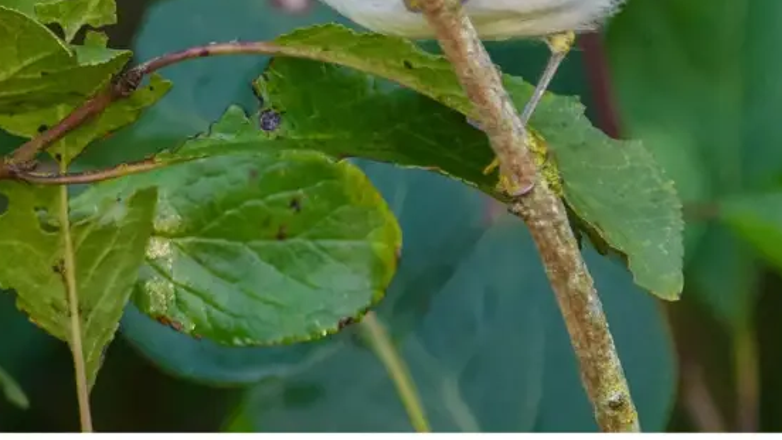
Input: Is the large green leaf located at <449, 136> further away from the camera than the point at <510, 23>? (Y/N)
Output: N
Input: distance from camera to the point at <371, 48>, in mm?
Output: 256mm
Input: Distance from camera to the point at <305, 251>: does it exceed 100mm? (Y/N)
Output: Y
Input: depth of the point at <414, 286>
I need it in mm.
Output: 329mm
